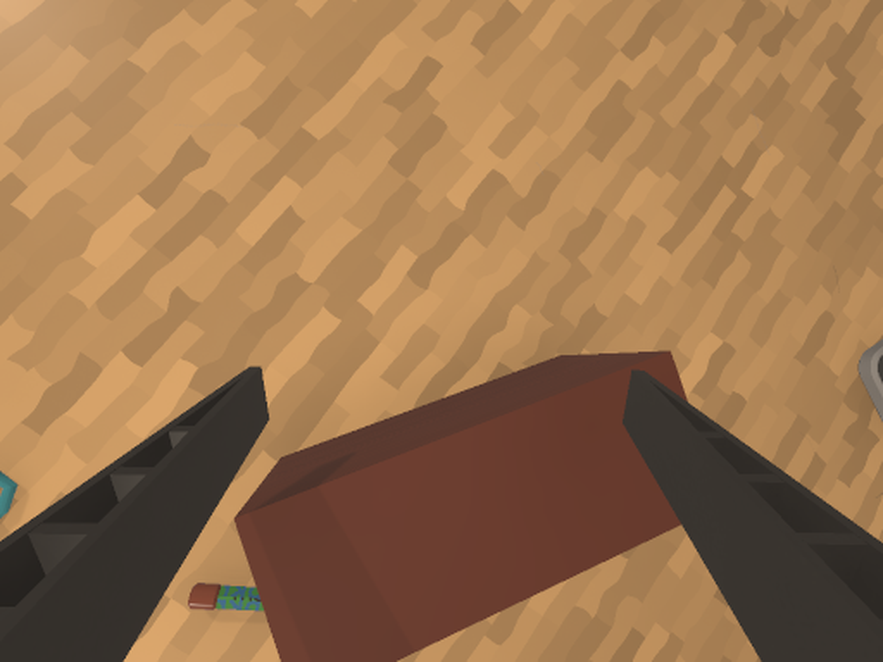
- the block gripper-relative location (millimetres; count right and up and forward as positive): (2, -25, -11)
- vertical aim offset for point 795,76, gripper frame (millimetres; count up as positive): 87
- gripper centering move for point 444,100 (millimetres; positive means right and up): (-1, 73)
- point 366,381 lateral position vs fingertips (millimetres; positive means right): -30
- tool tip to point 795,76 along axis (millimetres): 159
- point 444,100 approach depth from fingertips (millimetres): 113
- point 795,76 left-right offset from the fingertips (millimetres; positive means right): 170
